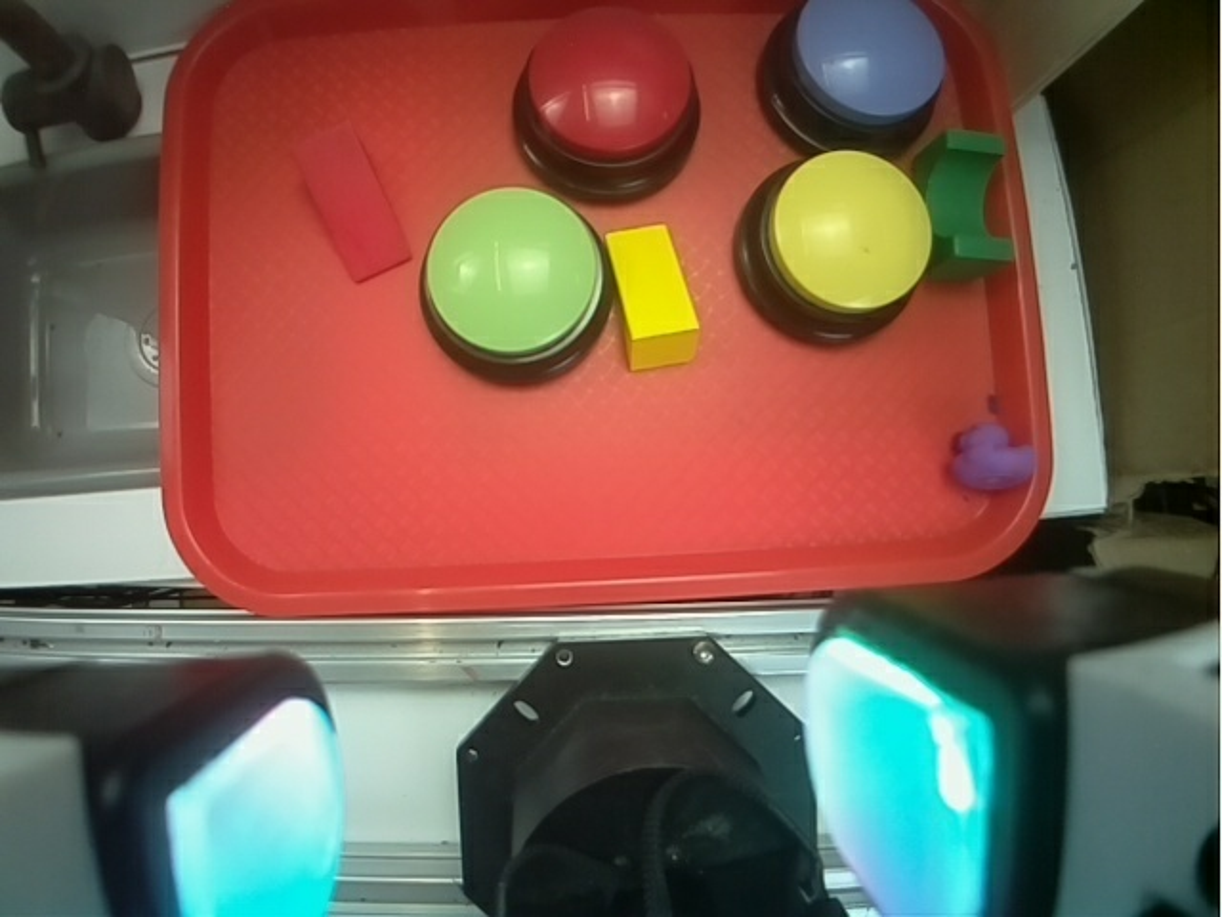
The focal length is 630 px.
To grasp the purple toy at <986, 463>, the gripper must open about 3.3 cm.
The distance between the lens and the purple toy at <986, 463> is 27.4 cm.
